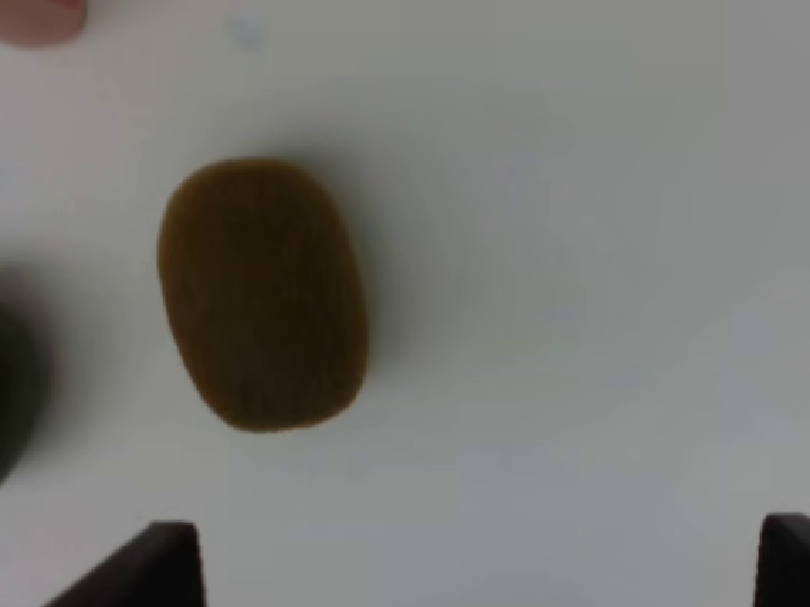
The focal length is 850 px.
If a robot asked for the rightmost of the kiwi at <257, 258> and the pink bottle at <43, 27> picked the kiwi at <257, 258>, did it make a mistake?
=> no
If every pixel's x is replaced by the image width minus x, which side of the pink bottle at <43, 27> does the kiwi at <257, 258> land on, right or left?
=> left
